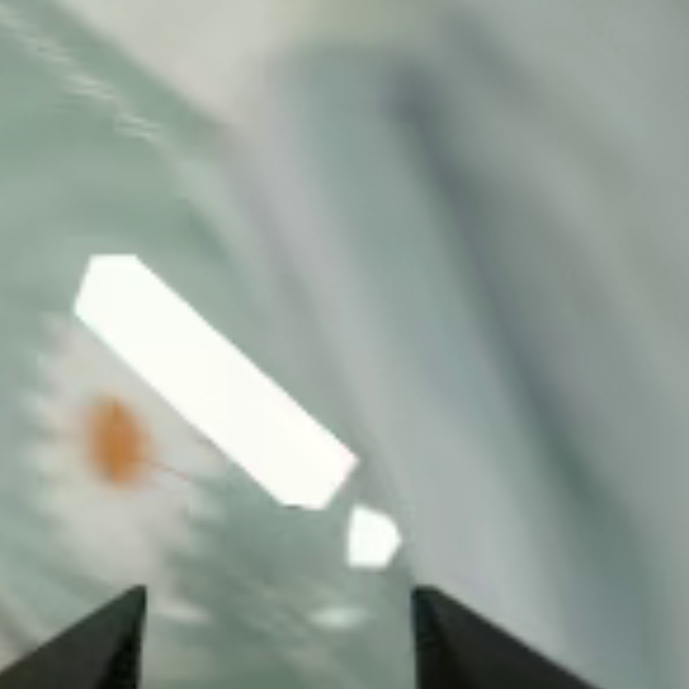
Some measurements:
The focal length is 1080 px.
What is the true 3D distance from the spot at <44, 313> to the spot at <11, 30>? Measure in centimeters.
11.9cm

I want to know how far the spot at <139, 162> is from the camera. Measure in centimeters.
41.4cm

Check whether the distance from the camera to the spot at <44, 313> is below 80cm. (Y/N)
Y

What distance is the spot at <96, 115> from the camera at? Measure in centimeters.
42.6cm

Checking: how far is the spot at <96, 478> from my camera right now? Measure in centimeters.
46.5cm

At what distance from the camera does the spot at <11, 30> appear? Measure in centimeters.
45.3cm

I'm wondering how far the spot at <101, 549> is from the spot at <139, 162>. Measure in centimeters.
17.3cm

